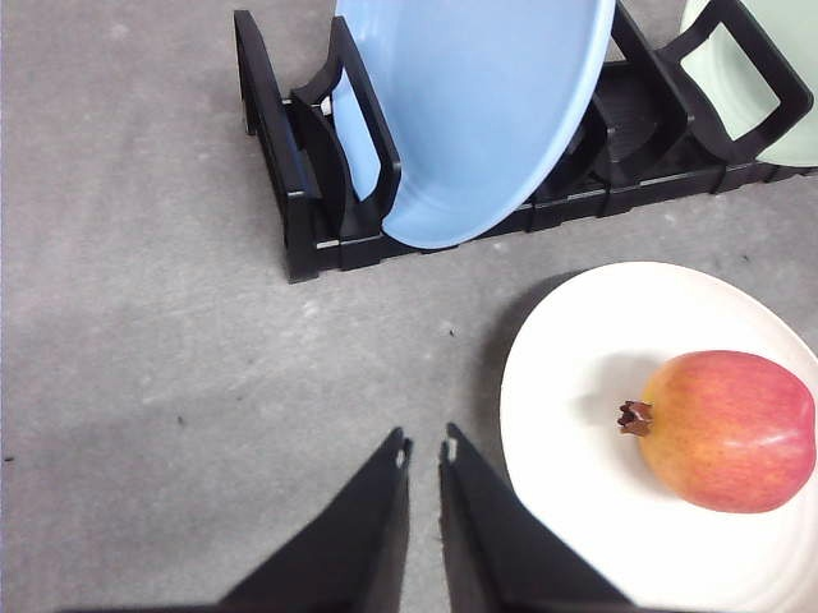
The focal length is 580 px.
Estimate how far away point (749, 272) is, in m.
0.393
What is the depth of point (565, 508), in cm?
29.2
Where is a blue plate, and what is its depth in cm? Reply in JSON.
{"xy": [483, 83], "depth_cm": 28.5}
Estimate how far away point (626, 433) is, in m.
0.321
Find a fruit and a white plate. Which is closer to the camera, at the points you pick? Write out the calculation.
Fruit: pixel (722, 422), depth ~ 26.1 cm
White plate: pixel (586, 351), depth ~ 33.4 cm
Compare the depths: 26.1 < 33.4
Closer to the camera: fruit
